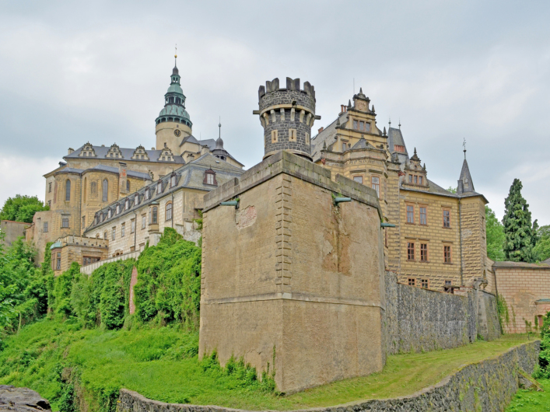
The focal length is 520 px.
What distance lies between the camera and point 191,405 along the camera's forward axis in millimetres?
13484

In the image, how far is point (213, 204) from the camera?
19.5 m

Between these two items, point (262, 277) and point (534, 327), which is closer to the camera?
point (262, 277)

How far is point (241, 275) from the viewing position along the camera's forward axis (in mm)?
16847

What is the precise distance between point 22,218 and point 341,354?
2404 inches

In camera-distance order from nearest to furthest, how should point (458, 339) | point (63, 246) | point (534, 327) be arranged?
point (458, 339)
point (534, 327)
point (63, 246)

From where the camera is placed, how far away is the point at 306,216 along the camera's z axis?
16.0 meters

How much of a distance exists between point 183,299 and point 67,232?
3966 cm

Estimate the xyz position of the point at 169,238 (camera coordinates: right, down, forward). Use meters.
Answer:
(-6.45, 1.98, 32.04)

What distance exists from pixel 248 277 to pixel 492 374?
40.1ft

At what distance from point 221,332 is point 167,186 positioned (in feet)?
93.7

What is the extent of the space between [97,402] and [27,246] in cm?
4256

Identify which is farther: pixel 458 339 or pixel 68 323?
pixel 68 323

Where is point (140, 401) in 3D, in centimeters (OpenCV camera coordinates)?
(-392, 570, 1521)

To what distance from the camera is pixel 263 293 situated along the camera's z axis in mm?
15515

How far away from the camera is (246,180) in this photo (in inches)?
684

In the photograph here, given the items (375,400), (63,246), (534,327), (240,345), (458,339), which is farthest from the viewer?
(63,246)

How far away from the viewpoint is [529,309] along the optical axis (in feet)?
118

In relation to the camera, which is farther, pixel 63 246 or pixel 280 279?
pixel 63 246

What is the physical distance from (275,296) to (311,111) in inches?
446

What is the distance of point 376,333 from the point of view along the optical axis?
18.6 m

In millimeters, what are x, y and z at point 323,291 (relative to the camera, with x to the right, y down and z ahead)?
(1511, 2688, 16169)

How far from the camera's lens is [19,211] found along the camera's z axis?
68149 mm
